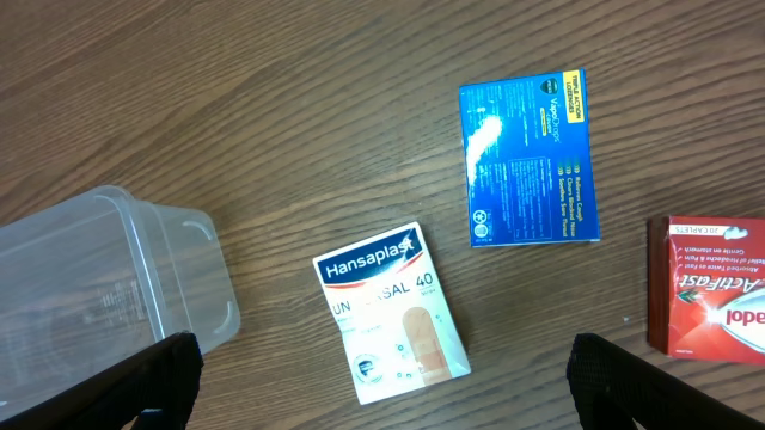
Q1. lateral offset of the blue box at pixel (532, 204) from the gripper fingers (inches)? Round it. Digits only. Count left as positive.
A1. -4

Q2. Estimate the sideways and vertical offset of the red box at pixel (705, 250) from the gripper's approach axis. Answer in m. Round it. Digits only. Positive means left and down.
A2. -0.20, 0.05

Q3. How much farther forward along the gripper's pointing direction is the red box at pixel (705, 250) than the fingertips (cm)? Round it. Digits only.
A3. 13

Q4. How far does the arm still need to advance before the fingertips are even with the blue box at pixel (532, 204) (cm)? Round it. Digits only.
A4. 16

